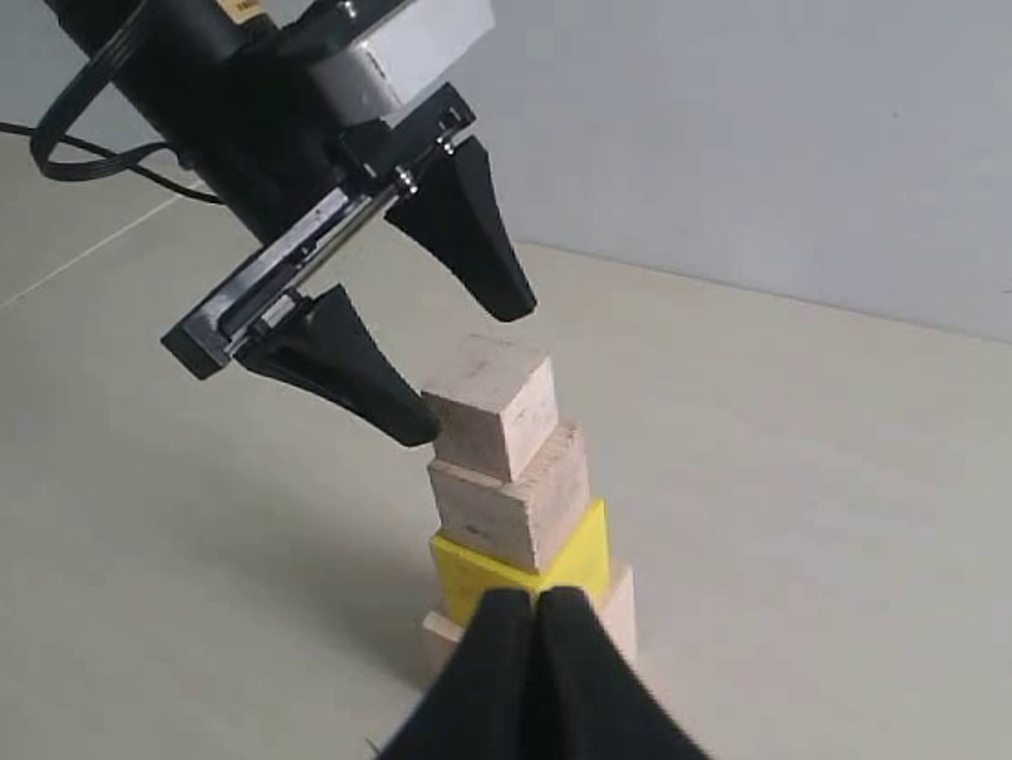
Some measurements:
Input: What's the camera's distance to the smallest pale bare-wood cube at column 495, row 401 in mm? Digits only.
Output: 348
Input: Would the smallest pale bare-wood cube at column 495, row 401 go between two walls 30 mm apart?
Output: No.
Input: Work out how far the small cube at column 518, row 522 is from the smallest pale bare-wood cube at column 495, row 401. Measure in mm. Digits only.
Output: 57
